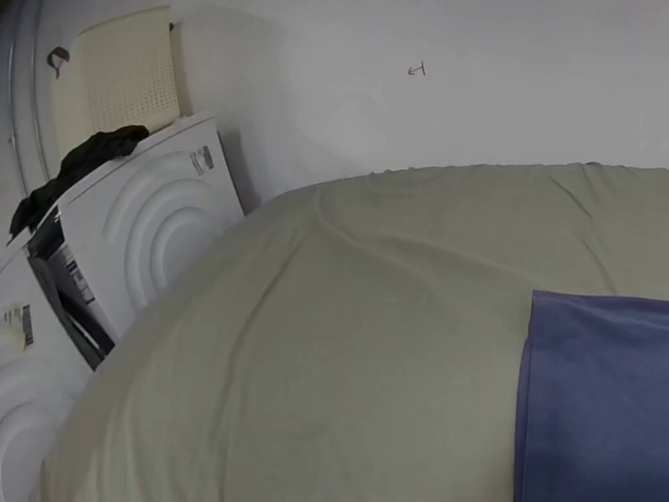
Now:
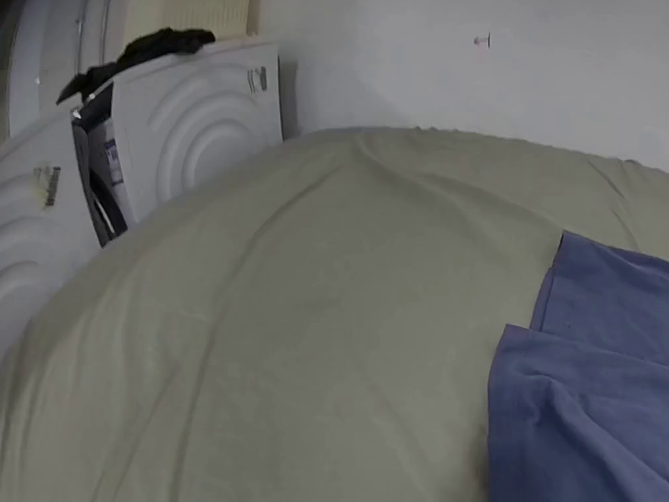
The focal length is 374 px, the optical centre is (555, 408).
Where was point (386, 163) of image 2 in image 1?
[346, 233]
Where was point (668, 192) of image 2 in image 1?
[636, 196]
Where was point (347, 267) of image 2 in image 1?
[329, 381]
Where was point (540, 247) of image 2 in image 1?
[513, 313]
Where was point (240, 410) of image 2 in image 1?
out of view
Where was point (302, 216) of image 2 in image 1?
[274, 320]
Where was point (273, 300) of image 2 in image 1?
[268, 433]
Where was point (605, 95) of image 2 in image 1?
[554, 100]
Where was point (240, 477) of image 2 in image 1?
out of view
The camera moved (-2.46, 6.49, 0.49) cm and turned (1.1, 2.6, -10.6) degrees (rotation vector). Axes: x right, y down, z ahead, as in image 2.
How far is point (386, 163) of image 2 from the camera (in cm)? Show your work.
In image 1: (346, 233)
Lens distortion: too large to triangulate
Estimated depth ≈ 46.1 cm
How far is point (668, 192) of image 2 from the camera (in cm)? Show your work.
In image 1: (636, 196)
Lens distortion: too large to triangulate
Estimated depth ≈ 60.3 cm
